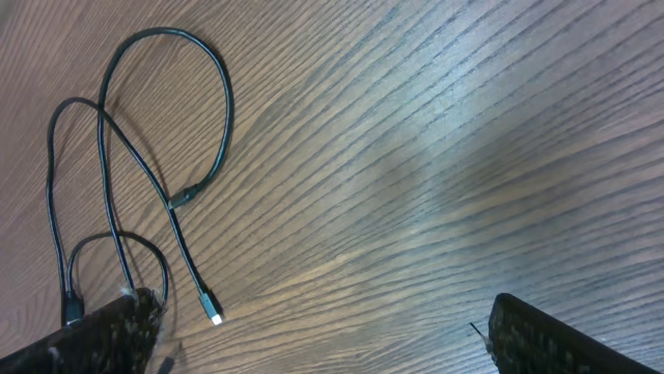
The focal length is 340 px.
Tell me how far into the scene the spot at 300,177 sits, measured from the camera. 9.7 in
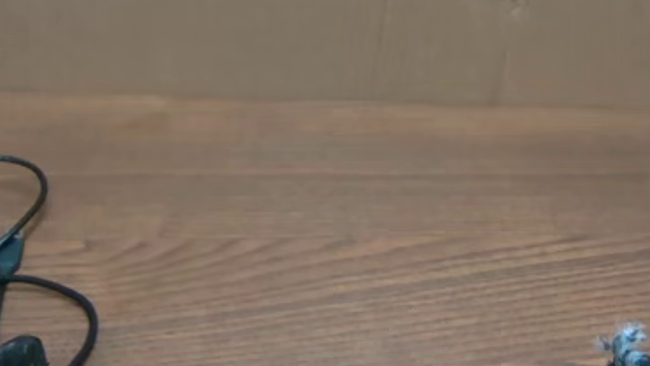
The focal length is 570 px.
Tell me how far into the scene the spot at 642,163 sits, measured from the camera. 22.0 in
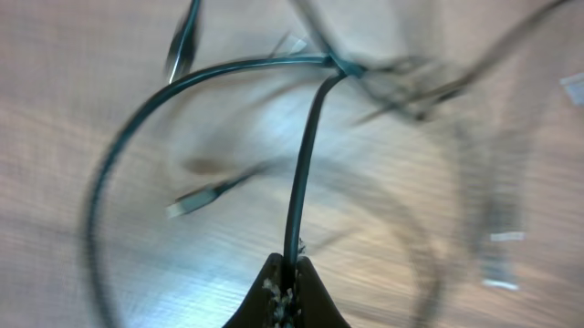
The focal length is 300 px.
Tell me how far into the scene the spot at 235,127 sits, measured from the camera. 7.6 in
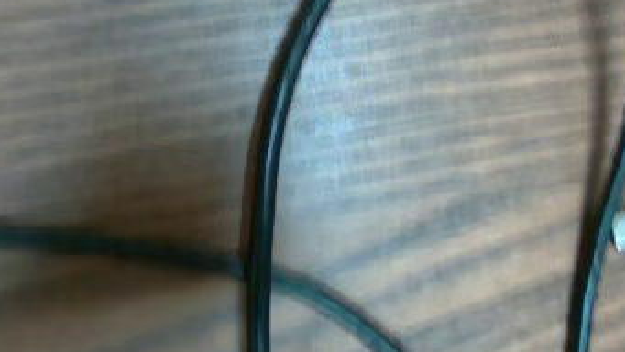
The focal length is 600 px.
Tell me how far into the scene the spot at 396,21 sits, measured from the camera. 5.2 in
